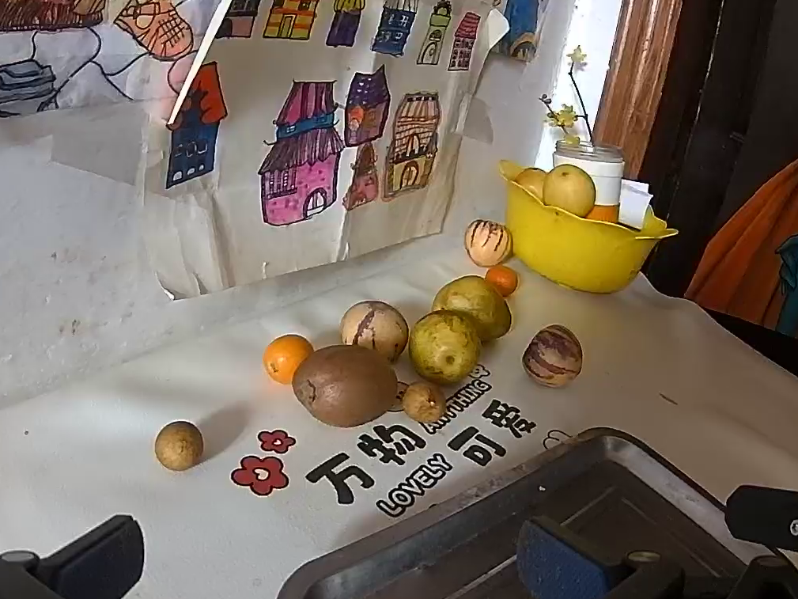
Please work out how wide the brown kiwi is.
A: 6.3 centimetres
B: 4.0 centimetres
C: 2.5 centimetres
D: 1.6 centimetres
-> A
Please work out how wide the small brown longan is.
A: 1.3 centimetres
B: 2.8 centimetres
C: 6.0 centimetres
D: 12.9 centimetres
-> B
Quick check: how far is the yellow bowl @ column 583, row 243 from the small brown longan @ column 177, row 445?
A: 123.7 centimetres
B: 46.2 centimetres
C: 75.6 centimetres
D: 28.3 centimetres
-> B
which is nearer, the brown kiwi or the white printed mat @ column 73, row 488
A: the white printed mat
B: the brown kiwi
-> A
